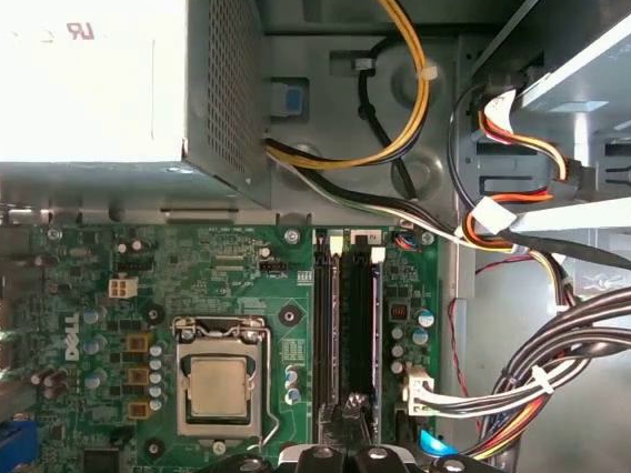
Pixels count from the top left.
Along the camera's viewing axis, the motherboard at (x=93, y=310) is 24.0 centimeters out.
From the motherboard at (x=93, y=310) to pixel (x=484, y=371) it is 22.6 centimeters.
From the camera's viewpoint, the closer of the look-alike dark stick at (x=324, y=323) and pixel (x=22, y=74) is pixel (x=22, y=74).
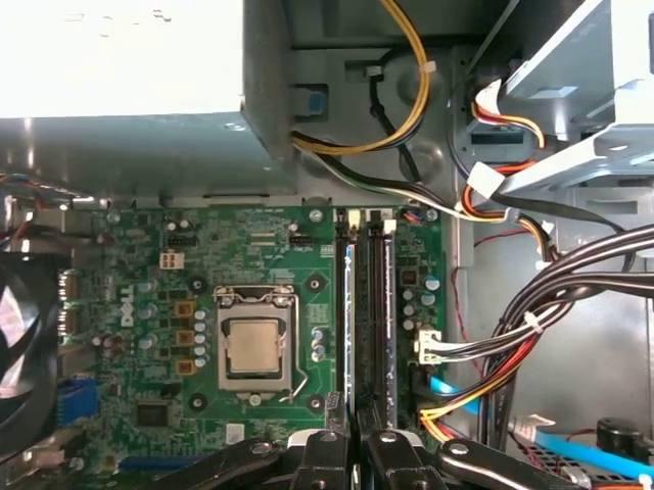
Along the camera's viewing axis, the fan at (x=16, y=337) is 19.8 centimeters out.
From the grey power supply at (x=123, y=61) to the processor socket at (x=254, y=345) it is 17.7 centimeters.
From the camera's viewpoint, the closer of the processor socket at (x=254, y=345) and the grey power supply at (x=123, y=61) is the grey power supply.
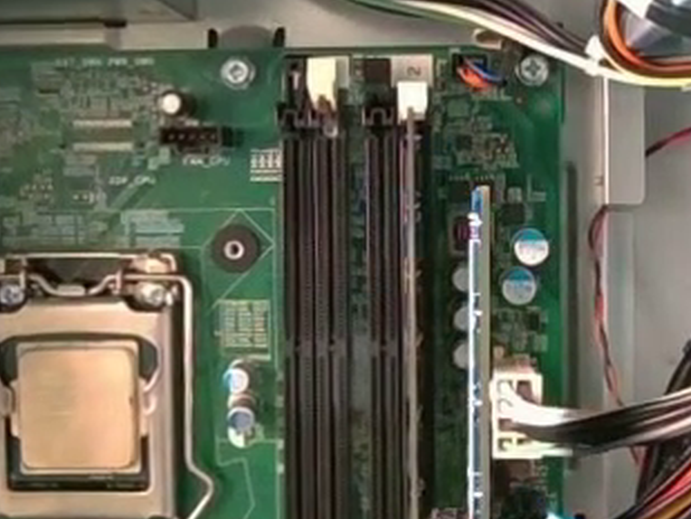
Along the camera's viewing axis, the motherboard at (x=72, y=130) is 22.7 centimeters out.
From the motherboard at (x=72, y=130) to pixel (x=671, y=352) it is 16.4 centimeters.
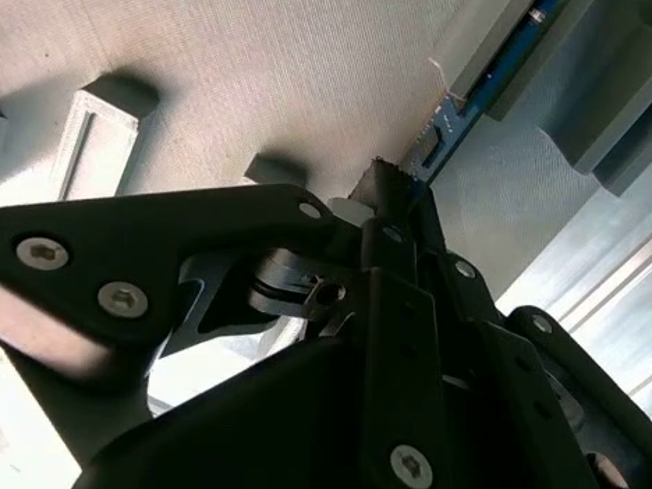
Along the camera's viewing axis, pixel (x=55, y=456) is 7.2 centimeters out.
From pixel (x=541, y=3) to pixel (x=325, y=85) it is 5.8 centimeters.
